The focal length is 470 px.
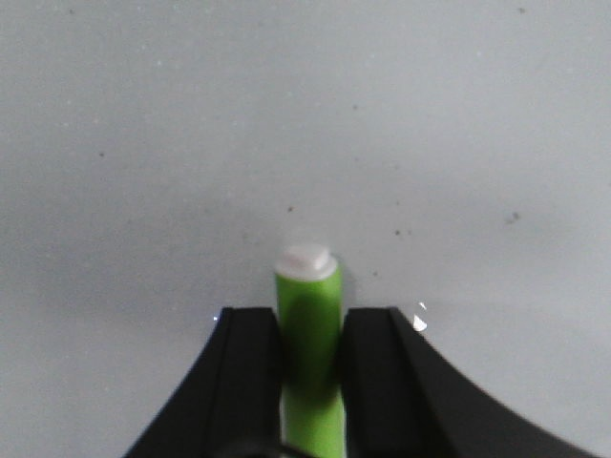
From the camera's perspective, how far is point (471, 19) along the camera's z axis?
4.36 inches

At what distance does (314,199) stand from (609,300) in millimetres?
84

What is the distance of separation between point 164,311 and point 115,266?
1.8 centimetres

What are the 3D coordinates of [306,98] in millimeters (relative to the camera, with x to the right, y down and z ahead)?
(1, -29, 115)

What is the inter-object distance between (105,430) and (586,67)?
0.160 metres

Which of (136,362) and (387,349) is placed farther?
(136,362)

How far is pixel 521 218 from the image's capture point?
0.122m

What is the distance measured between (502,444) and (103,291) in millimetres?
102

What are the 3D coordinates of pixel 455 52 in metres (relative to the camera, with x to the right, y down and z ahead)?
(0.036, -0.039, 0.112)

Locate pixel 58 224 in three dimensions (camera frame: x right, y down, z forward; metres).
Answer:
(-0.063, 0.002, 0.122)

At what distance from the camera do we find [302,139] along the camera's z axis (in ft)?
0.385

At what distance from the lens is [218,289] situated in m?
0.127

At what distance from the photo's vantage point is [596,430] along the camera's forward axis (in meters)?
0.137

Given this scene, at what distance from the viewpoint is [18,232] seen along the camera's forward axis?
12.3 cm

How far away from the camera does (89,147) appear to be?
0.118 metres

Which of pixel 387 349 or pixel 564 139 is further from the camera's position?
pixel 564 139

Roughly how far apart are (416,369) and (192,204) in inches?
2.69

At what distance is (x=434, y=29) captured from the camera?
0.365 ft

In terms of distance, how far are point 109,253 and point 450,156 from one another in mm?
91

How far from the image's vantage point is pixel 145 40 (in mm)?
112
